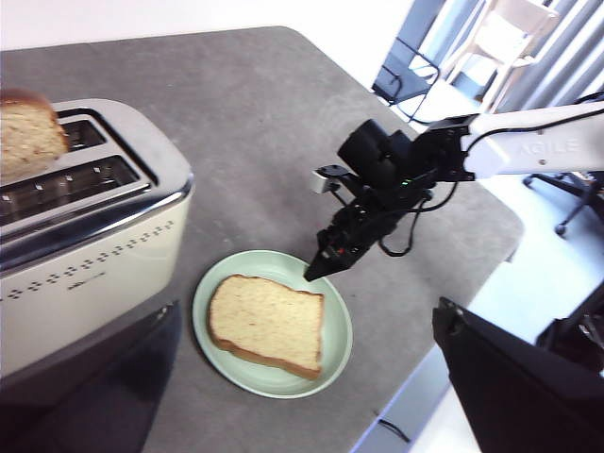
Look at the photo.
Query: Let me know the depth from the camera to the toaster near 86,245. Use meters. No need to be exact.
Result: 0.34m
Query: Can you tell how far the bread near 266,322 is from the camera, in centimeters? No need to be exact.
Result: 52cm
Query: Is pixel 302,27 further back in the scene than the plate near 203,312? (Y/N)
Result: Y
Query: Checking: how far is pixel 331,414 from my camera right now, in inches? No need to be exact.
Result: 20in
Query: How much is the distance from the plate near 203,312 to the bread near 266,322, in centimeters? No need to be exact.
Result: 8cm
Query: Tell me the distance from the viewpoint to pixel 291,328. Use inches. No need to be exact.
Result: 21in
